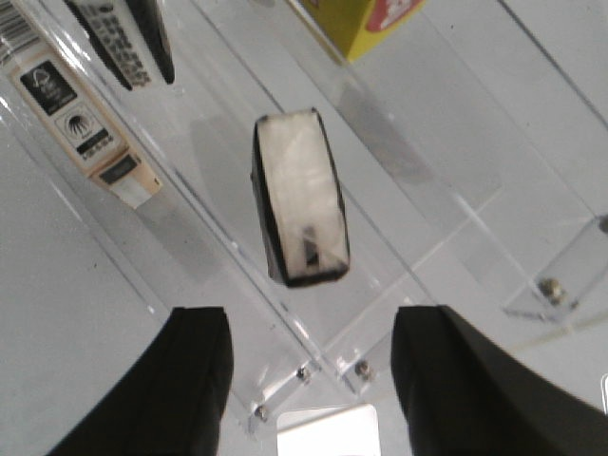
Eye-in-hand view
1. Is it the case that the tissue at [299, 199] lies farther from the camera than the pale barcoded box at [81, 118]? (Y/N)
N
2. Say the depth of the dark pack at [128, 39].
Close to 18.2cm.
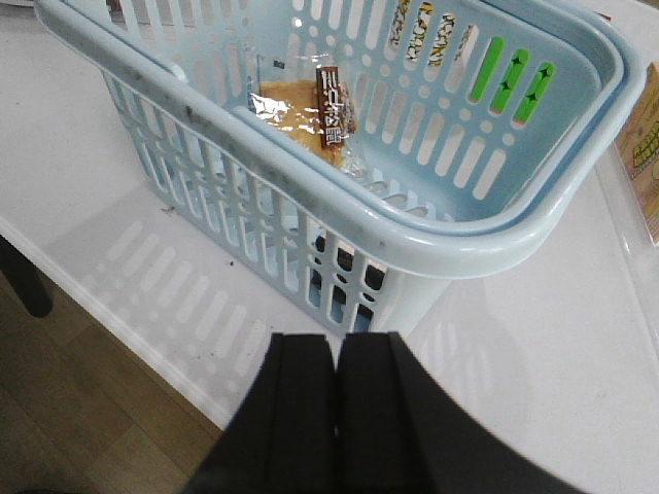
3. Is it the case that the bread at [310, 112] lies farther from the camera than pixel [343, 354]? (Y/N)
Y
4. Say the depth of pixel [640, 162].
Close to 47.1cm.
